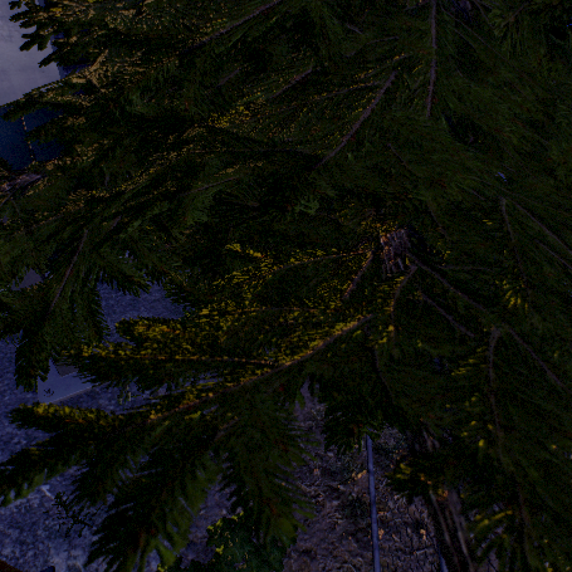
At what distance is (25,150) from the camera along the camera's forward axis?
316cm

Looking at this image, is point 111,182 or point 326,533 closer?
point 111,182

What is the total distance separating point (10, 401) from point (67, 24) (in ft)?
9.85

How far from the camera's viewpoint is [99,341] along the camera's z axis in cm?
166

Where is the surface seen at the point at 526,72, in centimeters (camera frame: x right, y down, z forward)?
(99, -89, 174)

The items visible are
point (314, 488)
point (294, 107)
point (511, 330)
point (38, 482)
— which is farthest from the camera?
point (314, 488)

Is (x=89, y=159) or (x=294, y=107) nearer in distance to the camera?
(x=294, y=107)

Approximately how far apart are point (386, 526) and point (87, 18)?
4356 millimetres

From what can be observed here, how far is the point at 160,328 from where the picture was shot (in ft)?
2.57

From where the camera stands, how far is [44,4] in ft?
11.6

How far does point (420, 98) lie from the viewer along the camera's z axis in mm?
1452

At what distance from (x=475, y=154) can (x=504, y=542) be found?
120cm

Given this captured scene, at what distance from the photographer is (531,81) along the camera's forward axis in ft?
5.61

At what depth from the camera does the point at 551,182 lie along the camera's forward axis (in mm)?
1369

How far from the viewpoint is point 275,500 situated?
461 millimetres

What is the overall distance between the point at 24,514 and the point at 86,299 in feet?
5.59

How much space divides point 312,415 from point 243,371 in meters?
2.56

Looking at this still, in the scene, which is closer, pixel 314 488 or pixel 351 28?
pixel 351 28

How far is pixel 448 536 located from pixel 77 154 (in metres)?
2.15

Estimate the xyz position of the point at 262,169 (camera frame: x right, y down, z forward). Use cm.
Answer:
(-8, -37, 126)

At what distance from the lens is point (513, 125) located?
1491 mm

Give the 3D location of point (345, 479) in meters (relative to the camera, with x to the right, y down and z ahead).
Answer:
(0.39, 1.33, 2.79)

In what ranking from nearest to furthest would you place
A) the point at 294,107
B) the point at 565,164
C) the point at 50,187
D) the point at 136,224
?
1. the point at 136,224
2. the point at 565,164
3. the point at 294,107
4. the point at 50,187
